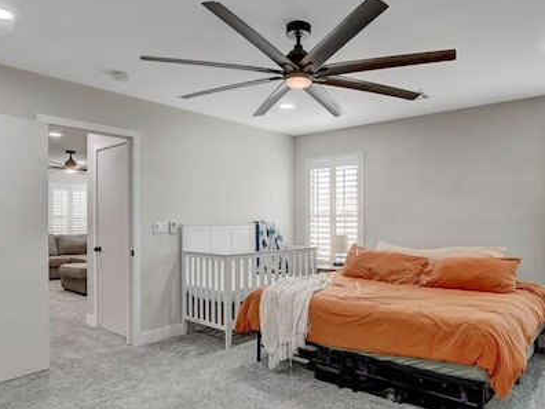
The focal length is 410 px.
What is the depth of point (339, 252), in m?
5.359
